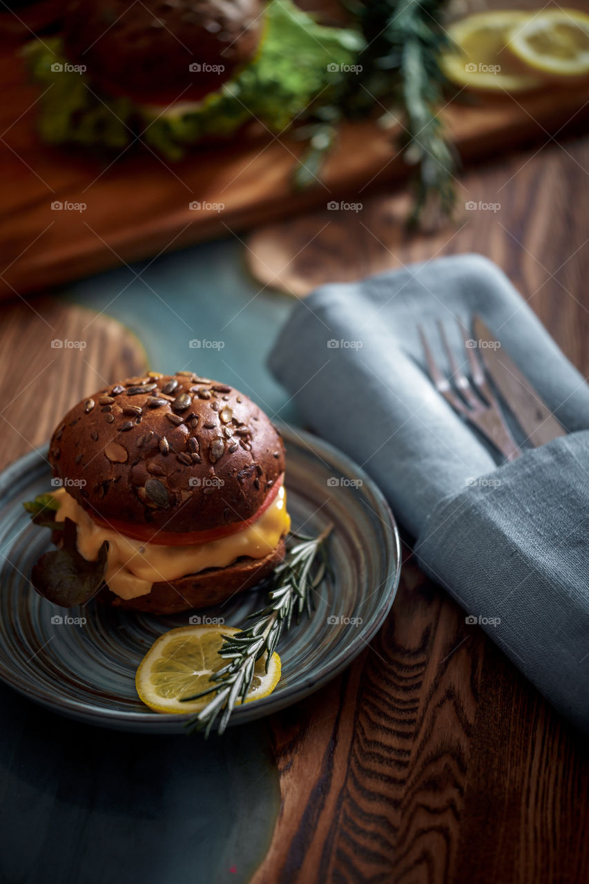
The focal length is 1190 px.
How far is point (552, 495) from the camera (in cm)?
51.8
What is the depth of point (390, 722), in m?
0.488
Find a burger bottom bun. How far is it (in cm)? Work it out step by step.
Pixel: (200, 587)
Edge pixels: (99, 601), (281, 561)
Size in the image = √((281 - 99)² + (601 - 561)²) = 186 px
Physical size ≈ 8.0 cm
Depth = focal length · physical size / size in the image = 1190 · 8.0 / 186 = 51.2 cm
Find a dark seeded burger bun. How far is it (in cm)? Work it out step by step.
Pixel: (169, 454)
Edge pixels: (50, 450), (284, 458)
Size in the image = √((284 - 50)² + (458 - 450)²) = 234 px
Physical size ≈ 9.9 cm
Depth = focal length · physical size / size in the image = 1190 · 9.9 / 234 = 50.3 cm
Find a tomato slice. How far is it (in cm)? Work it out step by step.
Pixel: (186, 536)
Edge pixels: (94, 520), (268, 505)
Size in the image = √((268 - 94)² + (520 - 505)²) = 175 px
Physical size ≈ 7.4 cm
Depth = focal length · physical size / size in the image = 1190 · 7.4 / 175 = 50.3 cm
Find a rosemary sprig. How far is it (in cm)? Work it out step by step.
Pixel: (264, 630)
Edge pixels: (198, 728), (331, 525)
Size in the image = √((331 - 198)² + (728 - 525)²) = 243 px
Physical size ≈ 10.0 cm
Depth = focal length · physical size / size in the image = 1190 · 10.0 / 243 = 49.0 cm
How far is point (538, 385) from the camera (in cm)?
61.3
